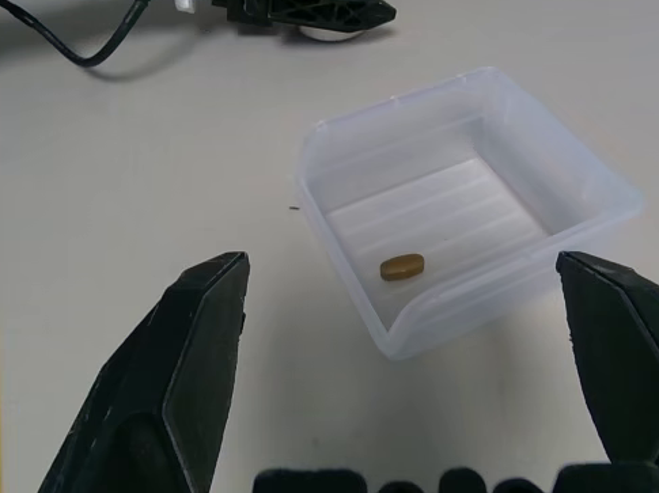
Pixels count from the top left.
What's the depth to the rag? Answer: I don't see a rag.
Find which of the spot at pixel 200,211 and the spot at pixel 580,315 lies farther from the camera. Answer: the spot at pixel 200,211
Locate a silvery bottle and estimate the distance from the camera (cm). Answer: This image doesn't seem to have a silvery bottle in it.
